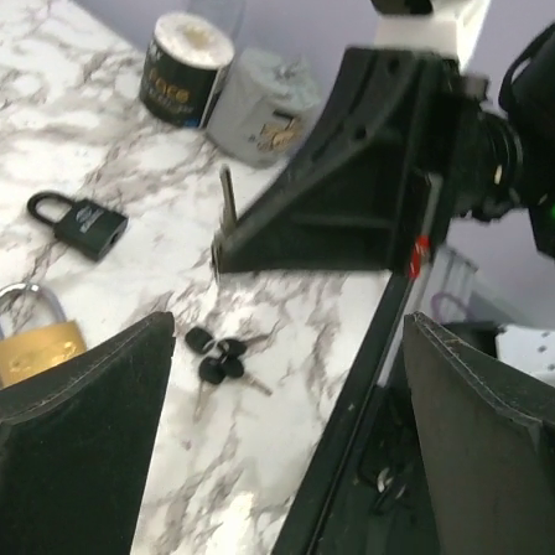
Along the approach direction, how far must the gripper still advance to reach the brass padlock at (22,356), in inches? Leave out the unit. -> 4.3
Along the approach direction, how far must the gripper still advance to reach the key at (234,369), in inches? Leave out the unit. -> 5.6
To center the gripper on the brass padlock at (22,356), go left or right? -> left
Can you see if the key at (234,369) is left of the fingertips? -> yes
